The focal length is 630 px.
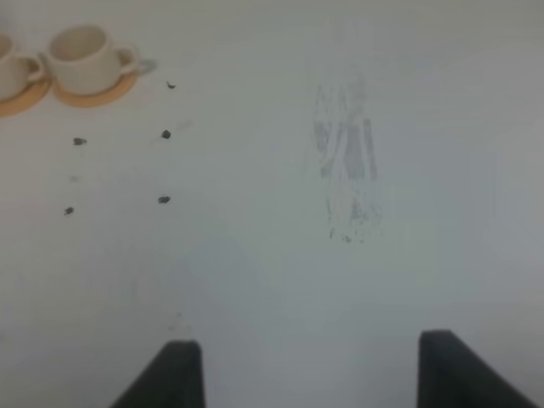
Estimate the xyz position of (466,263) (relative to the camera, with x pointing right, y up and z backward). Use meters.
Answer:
(0.127, -0.039, -0.411)

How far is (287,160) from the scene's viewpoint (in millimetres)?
488

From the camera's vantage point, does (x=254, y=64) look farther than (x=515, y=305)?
Yes

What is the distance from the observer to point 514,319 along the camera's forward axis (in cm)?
38.3

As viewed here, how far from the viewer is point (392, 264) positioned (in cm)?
41.6

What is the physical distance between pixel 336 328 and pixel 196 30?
35.1 cm

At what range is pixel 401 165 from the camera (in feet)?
1.553

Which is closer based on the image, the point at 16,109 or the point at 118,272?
the point at 118,272

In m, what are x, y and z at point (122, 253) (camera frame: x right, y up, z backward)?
(-0.105, -0.035, -0.445)

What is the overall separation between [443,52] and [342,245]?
0.230 m

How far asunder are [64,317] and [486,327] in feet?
0.873

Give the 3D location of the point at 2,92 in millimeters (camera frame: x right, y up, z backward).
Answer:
(-230, 95, -549)

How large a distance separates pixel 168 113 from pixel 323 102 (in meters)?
0.132

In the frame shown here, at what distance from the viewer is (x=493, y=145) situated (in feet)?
1.570

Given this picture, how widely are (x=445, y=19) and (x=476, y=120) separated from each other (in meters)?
0.138

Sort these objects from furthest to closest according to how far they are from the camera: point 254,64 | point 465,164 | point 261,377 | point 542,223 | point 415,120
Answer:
1. point 254,64
2. point 415,120
3. point 465,164
4. point 542,223
5. point 261,377

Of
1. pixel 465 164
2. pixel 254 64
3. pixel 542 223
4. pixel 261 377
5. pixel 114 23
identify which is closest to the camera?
pixel 261 377

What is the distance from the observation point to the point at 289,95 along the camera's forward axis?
53.8 centimetres

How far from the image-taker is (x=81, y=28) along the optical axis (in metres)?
0.555

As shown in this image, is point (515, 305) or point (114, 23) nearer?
point (515, 305)

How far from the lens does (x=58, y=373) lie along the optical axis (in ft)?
1.272

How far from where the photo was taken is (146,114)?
540mm

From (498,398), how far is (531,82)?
19.09 inches
